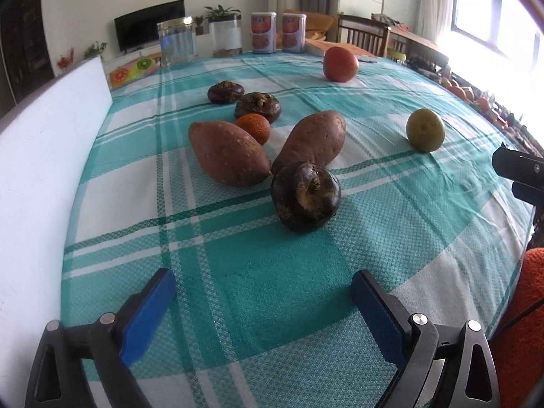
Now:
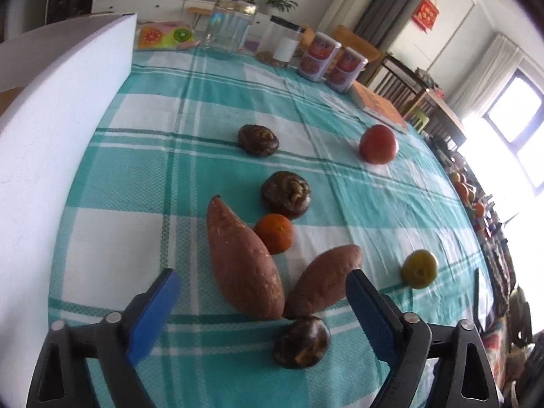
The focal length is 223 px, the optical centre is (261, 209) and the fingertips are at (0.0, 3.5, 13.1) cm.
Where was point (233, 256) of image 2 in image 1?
[206, 135]
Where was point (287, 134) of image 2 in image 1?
[253, 86]
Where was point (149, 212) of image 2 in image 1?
[145, 157]
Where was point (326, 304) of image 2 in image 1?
[314, 151]
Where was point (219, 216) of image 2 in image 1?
[194, 126]
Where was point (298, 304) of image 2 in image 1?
[282, 156]
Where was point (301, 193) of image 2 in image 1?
[265, 98]
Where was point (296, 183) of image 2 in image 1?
[258, 94]
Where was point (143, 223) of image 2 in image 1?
[141, 165]
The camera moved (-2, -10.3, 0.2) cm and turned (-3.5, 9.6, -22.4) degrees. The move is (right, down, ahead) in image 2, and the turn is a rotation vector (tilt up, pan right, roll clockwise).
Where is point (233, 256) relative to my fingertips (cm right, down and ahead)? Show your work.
Match in image 1: (206, 135)
Lens distortion: small
Without the rotation = (206, 135) rotated by (3.5, -9.6, 22.4) degrees = (202, 92)
Shift in y = 92 - 256 = -164 px
Pixels from centre = 92 - 209 = -117 px
Depth = (focal length * move down - pixels from centre * move ahead) / shift = (223 * (-10.3) - (-117) * 0.2) / (-164) = (-2296.9 - (-23.4)) / (-164) = -2273.5 / (-164) = 13.9 cm
Right of the camera = (x - centre x) * depth / focal length = (233 - 261) * 13.9 / 223 = -1.7 cm
Down from the camera = (y - centre y) * depth / focal length = (256 - 209) * 13.9 / 223 = 2.9 cm
Offset = (right, down, depth) - fingertips = (-1.7, 2.9, 13.9) - (0.0, 3.5, 13.1) = (-1.7, -0.6, 0.8) cm
If I closed now, would that point be between the fingertips? maybe
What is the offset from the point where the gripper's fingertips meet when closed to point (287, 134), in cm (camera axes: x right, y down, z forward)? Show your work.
Match in image 1: (253, 86)
Lens distortion: too large to triangulate
Estimated depth ≈ 28.2 cm
Right of the camera ≈ 3.4 cm
Down from the camera ≈ -9.9 cm
Offset = (right, down, depth) - fingertips = (3.4, -9.9, 28.2) - (0.0, 3.5, 13.1) = (3.4, -13.4, 15.1) cm
If I closed now, would that point be between the fingertips? no
